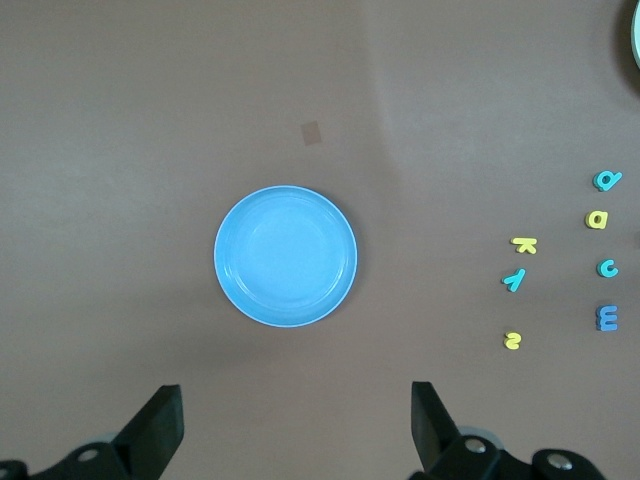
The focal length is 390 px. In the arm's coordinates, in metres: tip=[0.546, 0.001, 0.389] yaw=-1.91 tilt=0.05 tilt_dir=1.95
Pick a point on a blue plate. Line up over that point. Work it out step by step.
Blue plate: pixel (285, 252)
Where the gripper would land: (325, 255)
Error right in the picture: about -0.058 m
Error up in the picture: about 0.004 m
Picture right, in the arm's axes = (cos(yaw), sin(yaw)) = (cos(-1.91), sin(-1.91)) = (-0.333, -0.943)
Picture up, in the arm's axes = (-sin(yaw), cos(yaw)) = (0.943, -0.333)
Move = error right * picture right + error up * picture up = -0.058 * (-0.333, -0.943) + 0.004 * (0.943, -0.333) = (0.023, 0.053) m
New position = tip + move = (0.546, 0.001) + (0.023, 0.053) = (0.569, 0.054) m
Length of the move = sqrt(0.023^2 + 0.053^2) = 0.058 m
Lined up before the move (within 0.02 m)? 0.058 >= 0.02, so no
